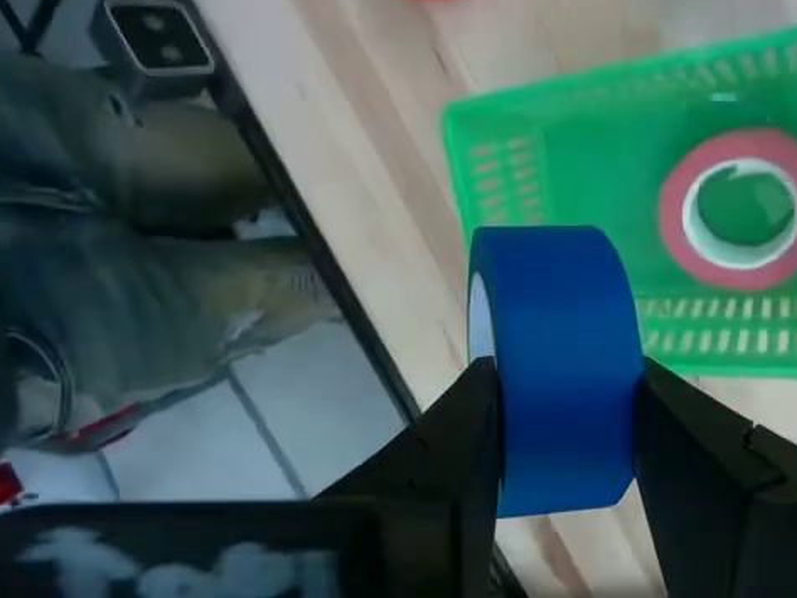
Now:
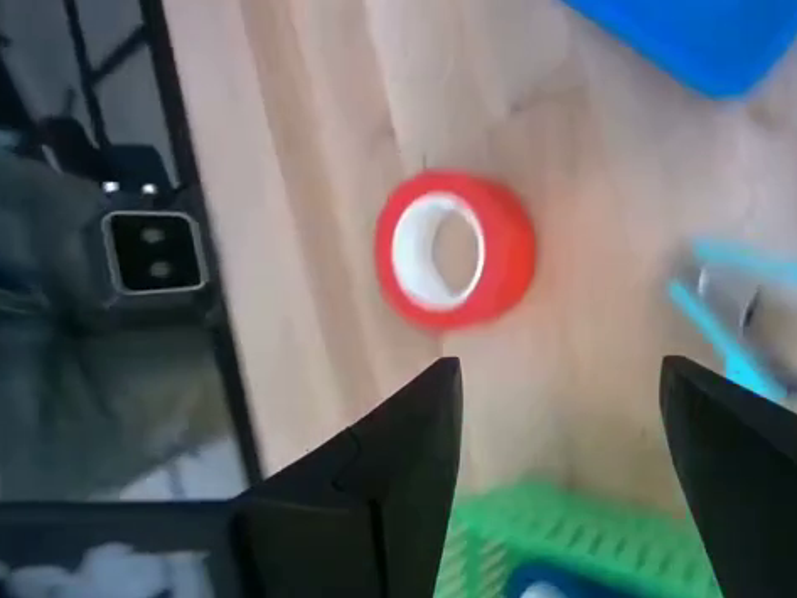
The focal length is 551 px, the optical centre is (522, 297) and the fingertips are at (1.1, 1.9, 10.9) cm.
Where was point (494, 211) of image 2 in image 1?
out of view
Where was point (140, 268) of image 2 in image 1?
[151, 50]
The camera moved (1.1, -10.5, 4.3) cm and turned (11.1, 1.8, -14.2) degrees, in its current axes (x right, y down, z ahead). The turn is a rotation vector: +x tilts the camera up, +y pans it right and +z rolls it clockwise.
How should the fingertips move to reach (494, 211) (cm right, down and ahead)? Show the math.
In image 1: out of view, so can't triangulate
Estimated depth ≈ 20.1 cm
Right of the camera = (x − centre x) × depth / focal length = (494 − 522) × 20.1 / 551 = -1.0 cm
Down from the camera = (y − centre y) × depth / focal length = (211 − 297) × 20.1 / 551 = -3.1 cm
From the fingertips = (right, down, depth) − fingertips = (-1.0, -3.1, 20.1) − (1.1, 1.9, 10.9) = (-2.1, -5.0, 9.2) cm
Between the fingers? no
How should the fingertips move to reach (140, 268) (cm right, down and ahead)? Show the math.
In image 1: (151, 50)
Lens distortion: small
Without the rotation = (151, 50) rotated by (-11.1, -1.8, 14.2) degrees = (211, 87)
Shift in y = 87 − 268 = -181 px
Pixels from centre = 87 − 297 = -210 px
Depth = (focal length × move down − pixels from centre × move ahead) / shift = (551 × (-10.5) − (-210) × 4.3) / (-181) = (-5785.5 − (-903)) / (-181) = -4882.5 / (-181) = 27.0 cm
Right of the camera ≈ -18.9 cm
Down from the camera ≈ -1.4 cm
From the fingertips = (right, down, depth) − fingertips = (-18.9, -1.4, 27.0) − (1.1, 1.9, 10.9) = (-20.0, -3.3, 16.1) cm
Between the fingers? no
